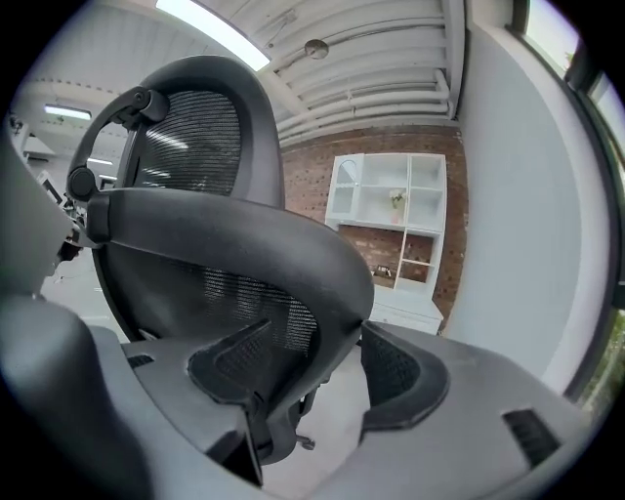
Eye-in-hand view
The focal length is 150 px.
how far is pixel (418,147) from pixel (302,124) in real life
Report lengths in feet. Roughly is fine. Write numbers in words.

Five feet.

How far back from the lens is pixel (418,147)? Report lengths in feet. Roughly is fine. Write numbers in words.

Four feet.

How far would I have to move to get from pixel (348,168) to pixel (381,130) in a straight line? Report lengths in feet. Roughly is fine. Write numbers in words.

Three feet.

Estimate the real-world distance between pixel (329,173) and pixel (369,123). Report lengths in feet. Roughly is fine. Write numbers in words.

Three feet.

